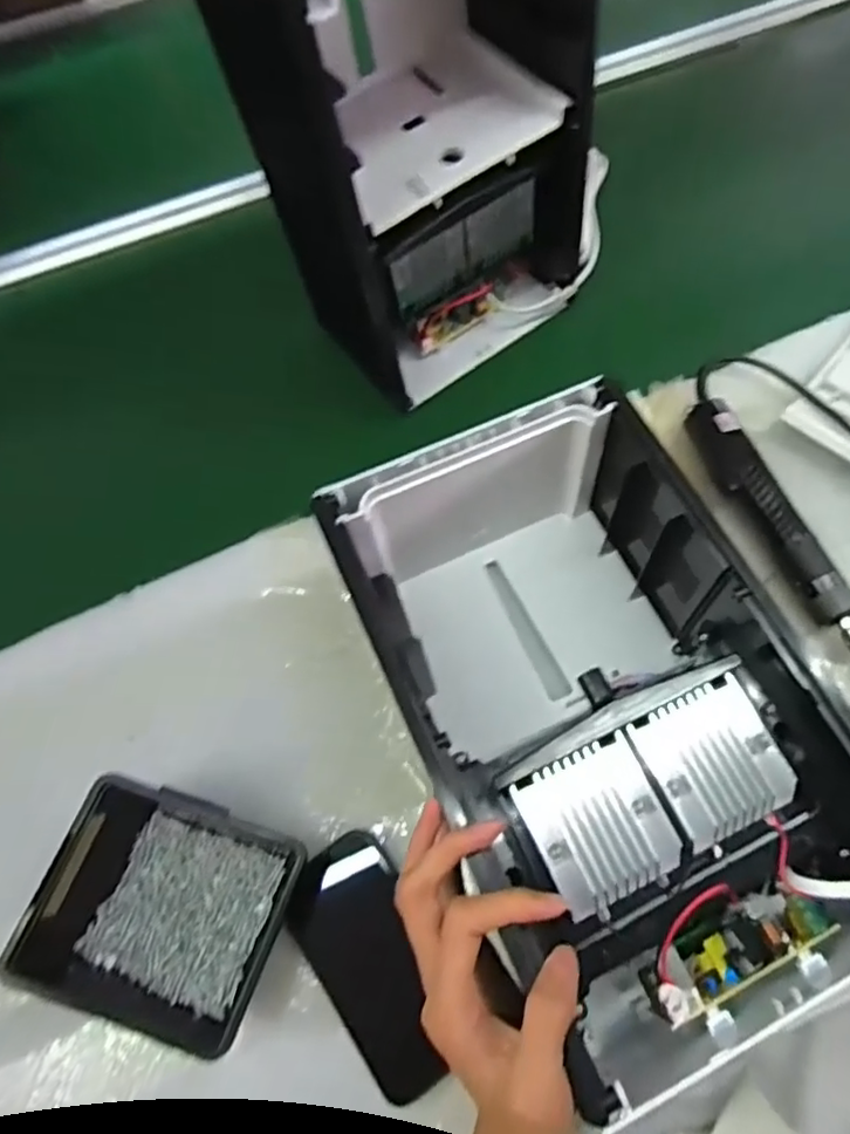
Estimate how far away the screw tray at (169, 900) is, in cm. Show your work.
Edge pixels: (49, 867), (267, 959)
True span ≈ 14.3 cm
Apparent span = √((267 - 49)² + (959 - 867)²) = 237 px
Focal length ≈ 700 px
Distance = focal length × true span / apparent span = 700 × 14.3 / 237 = 42.2 cm
